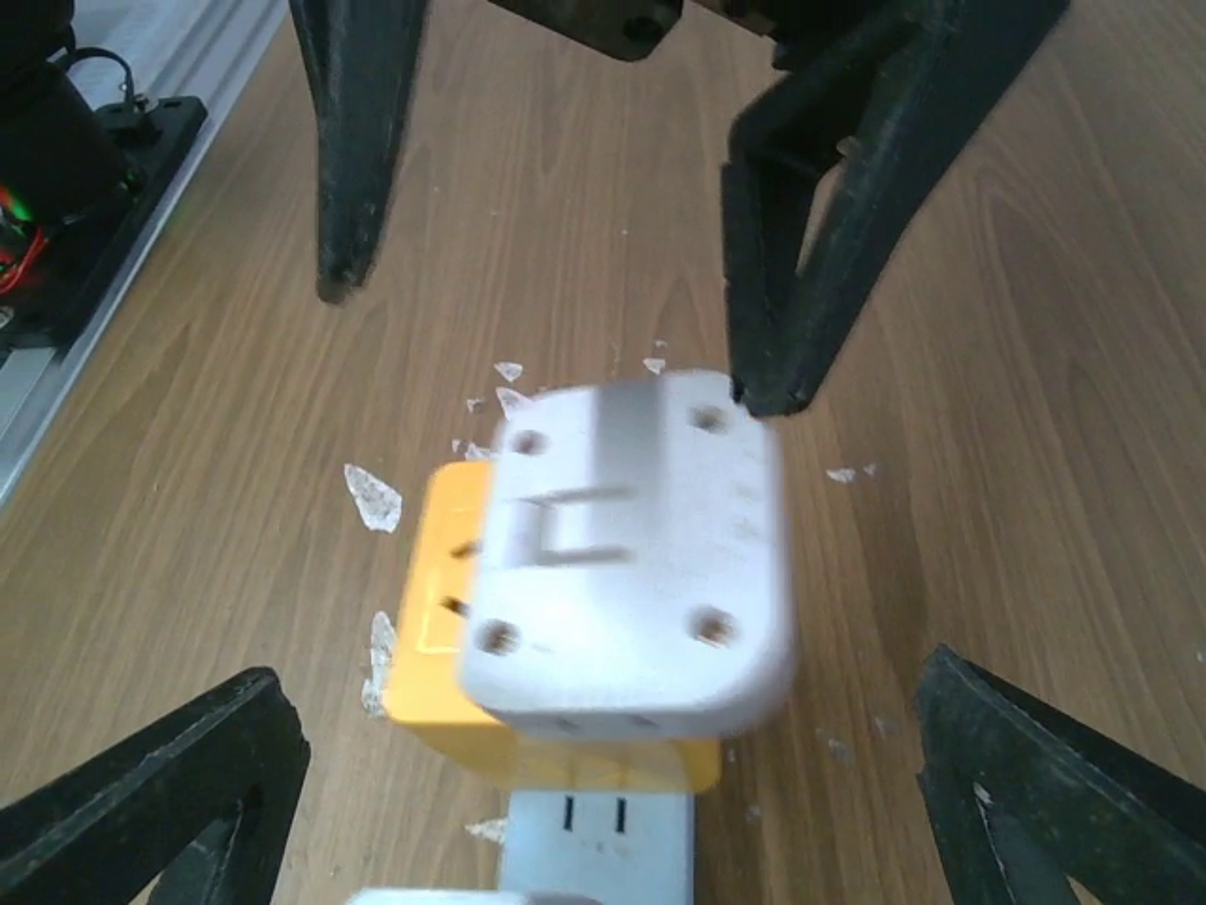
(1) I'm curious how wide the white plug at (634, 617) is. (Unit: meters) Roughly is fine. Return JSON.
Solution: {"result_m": 0.05}
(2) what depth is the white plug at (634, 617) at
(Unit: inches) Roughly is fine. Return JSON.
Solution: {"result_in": 5}
